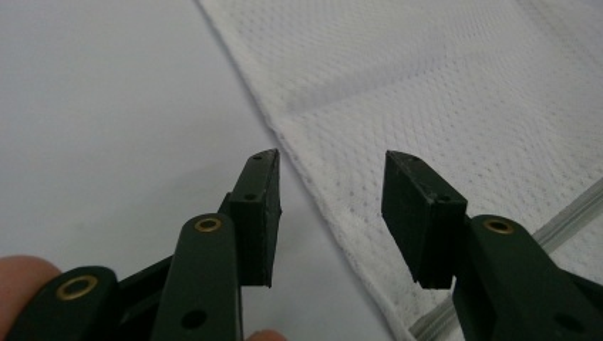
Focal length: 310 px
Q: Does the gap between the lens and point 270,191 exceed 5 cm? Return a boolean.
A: True
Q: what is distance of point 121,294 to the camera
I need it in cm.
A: Approximately 6.2 cm.
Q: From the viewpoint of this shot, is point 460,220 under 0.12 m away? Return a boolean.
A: True
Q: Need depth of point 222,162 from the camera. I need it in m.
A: Around 0.145 m.
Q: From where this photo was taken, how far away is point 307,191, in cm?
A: About 14.4 cm.
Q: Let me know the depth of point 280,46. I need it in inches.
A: Estimated at 7.6 in.
